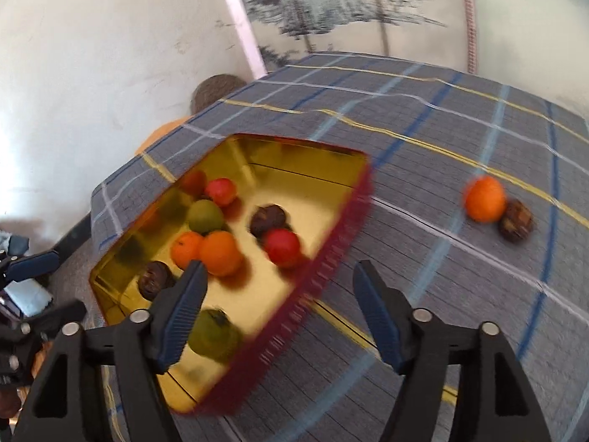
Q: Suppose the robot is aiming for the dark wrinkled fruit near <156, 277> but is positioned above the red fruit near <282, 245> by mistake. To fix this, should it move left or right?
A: Left
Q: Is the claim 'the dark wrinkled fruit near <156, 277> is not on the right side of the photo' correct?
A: Yes
